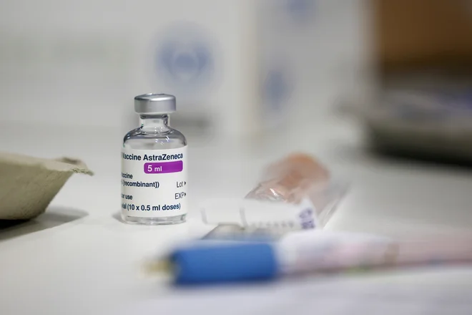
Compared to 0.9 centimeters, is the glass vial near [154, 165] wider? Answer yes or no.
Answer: yes
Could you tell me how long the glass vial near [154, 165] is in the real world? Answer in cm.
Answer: 4.4 centimeters
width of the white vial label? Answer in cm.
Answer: 2.3 centimeters
